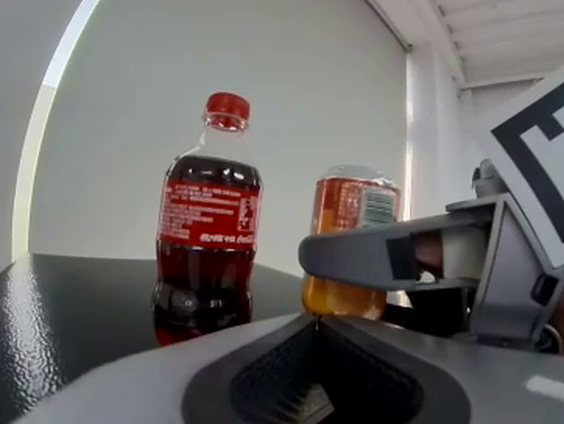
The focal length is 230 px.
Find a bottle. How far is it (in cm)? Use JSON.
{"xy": [212, 189], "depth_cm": 11.6}
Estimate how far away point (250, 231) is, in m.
0.131
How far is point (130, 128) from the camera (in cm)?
45.8
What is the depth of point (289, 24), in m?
0.798
